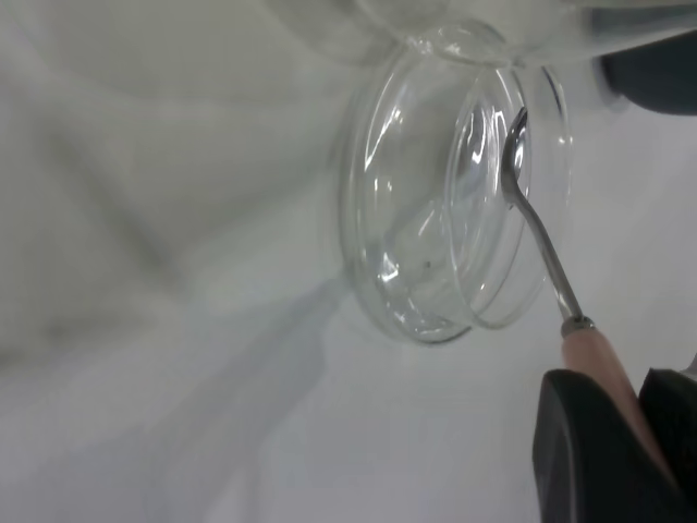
> What's the camera's distance to point (413, 74)? (Unit: inches) Reply in plain English.
Point (413, 74) is at a depth of 7.1 inches.
> Say the depth of point (425, 39). (Unit: inches) Reply in plain English.
The camera is separated from point (425, 39) by 7.1 inches.
> checking depth order, point (636, 102) or point (64, 171) nearer the camera? Reply in plain English.
Of point (636, 102) and point (64, 171), nearest the camera position is point (64, 171).
> Which object, point (212, 271) or point (615, 148), has more distance to the camera? Reply in plain English.
Measured from the camera, the farther of point (212, 271) and point (615, 148) is point (615, 148).
> Could you estimate how far point (633, 290) is from the camera? (Unit: inches) Reply in plain English.
As far as I can tell, point (633, 290) is 14.8 inches from the camera.
> Next, the distance between point (212, 271) and point (633, 290). (Unit: inches) Reply in plain English.
Straight-line distance, point (212, 271) to point (633, 290): 11.9 inches.
